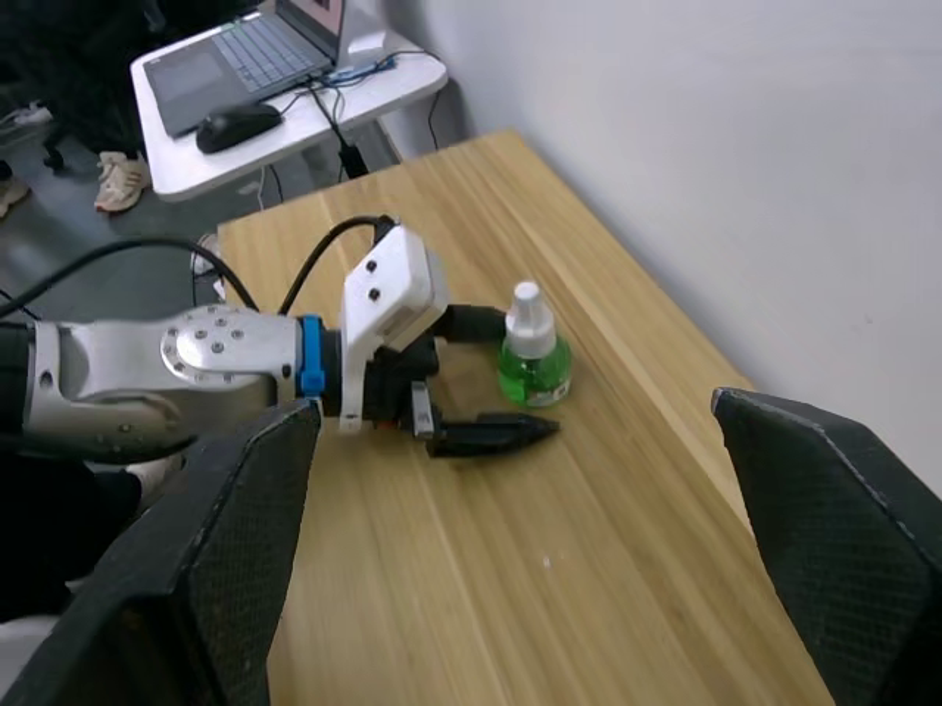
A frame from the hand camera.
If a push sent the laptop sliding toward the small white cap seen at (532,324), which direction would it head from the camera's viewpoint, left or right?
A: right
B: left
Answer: A
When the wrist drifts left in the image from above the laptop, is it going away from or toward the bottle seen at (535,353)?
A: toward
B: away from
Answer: B
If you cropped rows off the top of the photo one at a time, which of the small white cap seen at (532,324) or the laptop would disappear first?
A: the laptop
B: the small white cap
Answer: A
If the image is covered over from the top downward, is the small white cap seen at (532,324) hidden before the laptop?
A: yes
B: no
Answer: B
